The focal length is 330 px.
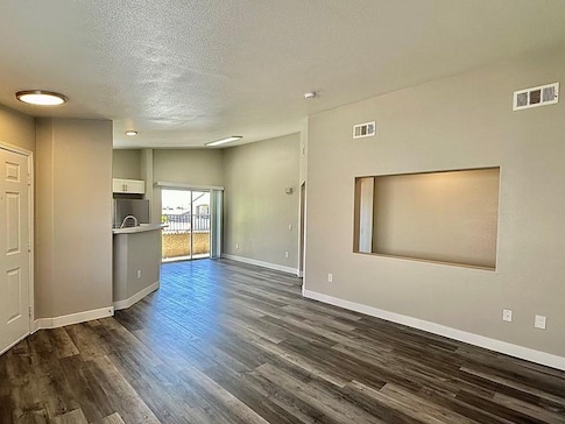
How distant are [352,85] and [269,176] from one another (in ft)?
14.4

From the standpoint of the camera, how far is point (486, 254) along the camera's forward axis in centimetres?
384

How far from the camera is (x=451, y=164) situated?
141 inches

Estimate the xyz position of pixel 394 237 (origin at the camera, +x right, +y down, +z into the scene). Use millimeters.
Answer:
(1597, 363, 4670)

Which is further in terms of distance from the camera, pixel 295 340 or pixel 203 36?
pixel 295 340

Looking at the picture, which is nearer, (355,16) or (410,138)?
(355,16)

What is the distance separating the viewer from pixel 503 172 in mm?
3233

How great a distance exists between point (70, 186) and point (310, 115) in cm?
340

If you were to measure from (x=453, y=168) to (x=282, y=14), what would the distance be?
2.44 metres

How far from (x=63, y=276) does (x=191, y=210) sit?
5037 millimetres

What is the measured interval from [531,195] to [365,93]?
2.09 metres

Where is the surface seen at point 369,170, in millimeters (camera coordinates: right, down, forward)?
(1157, -542, 4360)

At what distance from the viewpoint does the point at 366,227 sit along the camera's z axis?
4813 mm

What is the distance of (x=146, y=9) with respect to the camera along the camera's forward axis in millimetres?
2102

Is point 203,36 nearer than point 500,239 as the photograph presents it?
Yes

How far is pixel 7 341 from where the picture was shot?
337 cm

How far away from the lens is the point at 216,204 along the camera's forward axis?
9.42 m

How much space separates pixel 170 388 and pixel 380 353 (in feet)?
6.53

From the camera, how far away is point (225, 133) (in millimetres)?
6252

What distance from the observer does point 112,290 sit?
4.53m

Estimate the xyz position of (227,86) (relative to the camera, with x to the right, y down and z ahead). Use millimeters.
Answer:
(-578, -1319, 3519)

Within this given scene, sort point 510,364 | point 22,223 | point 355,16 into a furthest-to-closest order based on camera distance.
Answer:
point 22,223
point 510,364
point 355,16

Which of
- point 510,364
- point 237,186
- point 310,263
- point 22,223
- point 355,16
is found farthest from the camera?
point 237,186
